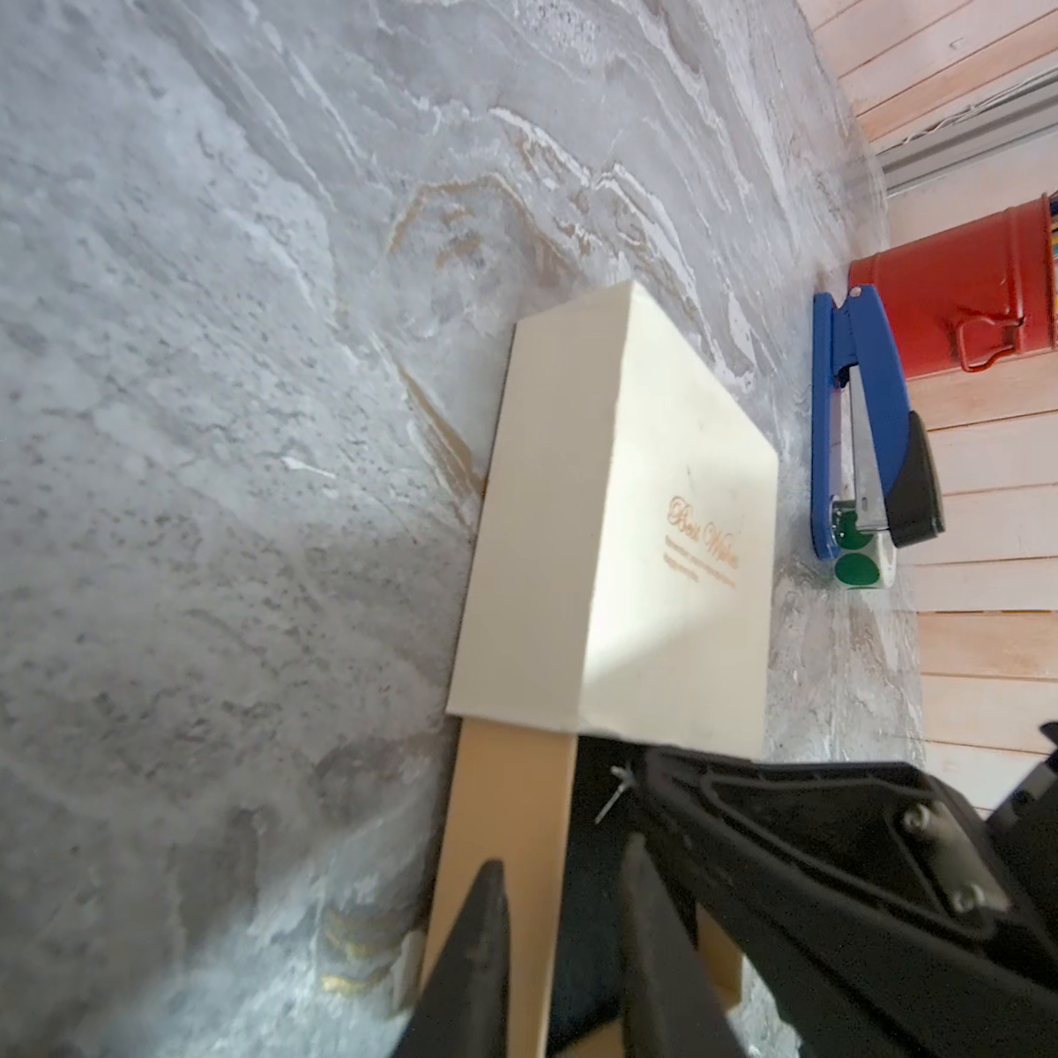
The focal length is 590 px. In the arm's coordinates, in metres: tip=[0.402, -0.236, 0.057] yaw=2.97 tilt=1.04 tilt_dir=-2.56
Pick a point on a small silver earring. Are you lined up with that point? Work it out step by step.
Small silver earring: at (624, 785)
Where the gripper would land, going straight down: (516, 861)
Offset right in the image ≈ 0.041 m
Offset up in the image ≈ 0.004 m
Image right, in the arm's axes = (cos(yaw), sin(yaw)) = (cos(2.97), sin(2.97)) = (-0.985, 0.171)
Image up, in the arm's axes = (-sin(yaw), cos(yaw)) = (-0.171, -0.985)
Move = offset right × image right + offset up × image up = 0.041 × (-0.985, 0.171) + 0.004 × (-0.171, -0.985) = (-0.041, 0.003) m
Target = tip + move = (0.402, -0.236) + (-0.041, 0.003) = (0.361, -0.233) m
Length of the move = √((-0.041)² + 0.003²) = 0.041 m
Lined up (within 0.02 m)? 0.041 ≥ 0.02, so no
